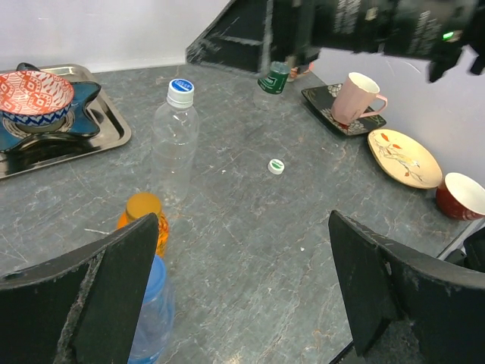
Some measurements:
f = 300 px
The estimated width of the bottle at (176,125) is 5.8 centimeters.
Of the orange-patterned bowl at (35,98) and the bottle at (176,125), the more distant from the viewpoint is the orange-patterned bowl.
